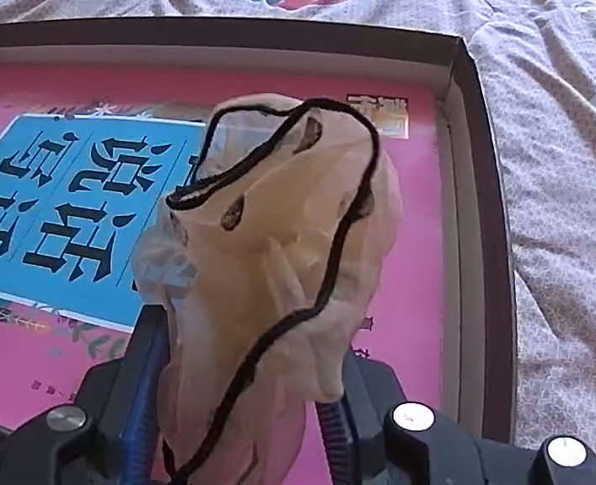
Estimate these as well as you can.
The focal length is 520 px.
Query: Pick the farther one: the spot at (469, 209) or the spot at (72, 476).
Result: The spot at (469, 209) is deeper.
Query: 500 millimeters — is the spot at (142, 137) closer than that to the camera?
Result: Yes
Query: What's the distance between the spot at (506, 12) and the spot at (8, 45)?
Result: Looks like 343 millimeters.
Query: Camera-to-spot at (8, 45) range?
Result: It's about 283 millimeters away.
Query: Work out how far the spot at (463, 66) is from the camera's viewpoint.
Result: Around 236 millimeters.
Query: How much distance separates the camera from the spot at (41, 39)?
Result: The spot at (41, 39) sits about 279 millimeters away.
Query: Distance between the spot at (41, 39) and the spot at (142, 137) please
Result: About 121 millimeters, straight-line.
